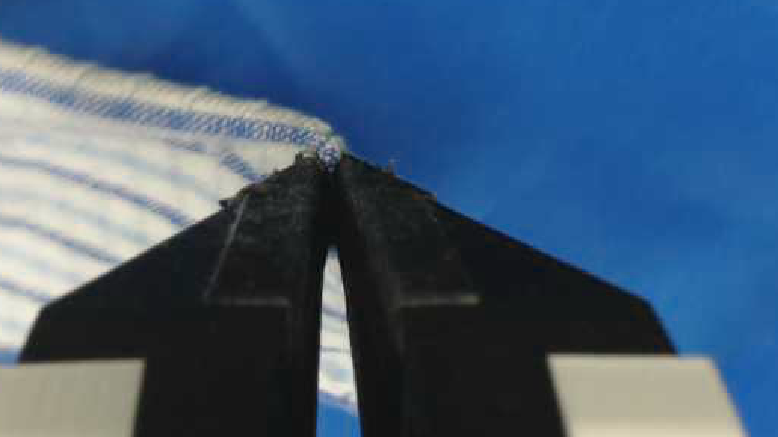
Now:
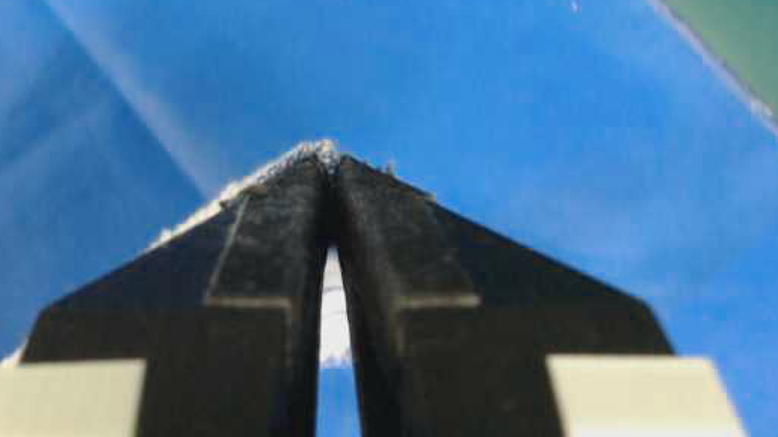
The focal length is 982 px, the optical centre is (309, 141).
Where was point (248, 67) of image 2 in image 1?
[390, 12]
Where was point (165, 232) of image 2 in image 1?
hidden
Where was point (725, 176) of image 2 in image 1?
out of view
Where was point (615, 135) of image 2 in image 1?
[770, 87]
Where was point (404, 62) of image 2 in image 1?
[548, 10]
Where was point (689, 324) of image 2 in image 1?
out of view
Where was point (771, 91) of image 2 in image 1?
out of view
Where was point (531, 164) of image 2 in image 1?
[679, 113]
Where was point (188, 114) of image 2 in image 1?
[329, 56]
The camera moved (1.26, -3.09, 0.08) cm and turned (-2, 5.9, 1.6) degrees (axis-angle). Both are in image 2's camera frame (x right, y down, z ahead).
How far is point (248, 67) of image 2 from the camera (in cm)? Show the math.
Match in image 1: (390, 12)
Lens distortion: small
With the camera's turn undone = (390, 12) rotated by (2, -5.9, -1.6) degrees = (285, -23)
Shift in y = -23 − 67 = -90 px
Pixels from centre = -23 − 141 = -164 px
Depth = (focal length × move down − pixels from centre × move ahead) ÷ shift = (982 × (-3.09) − (-164) × 0.08) ÷ (-90) = (-3034.38 − (-13.12)) ÷ (-90) = -3021.26 ÷ (-90) = 33.6 cm
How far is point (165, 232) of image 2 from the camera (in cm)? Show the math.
Match in image 1: hidden, so can't triangulate
Depth ≈ 31.9 cm
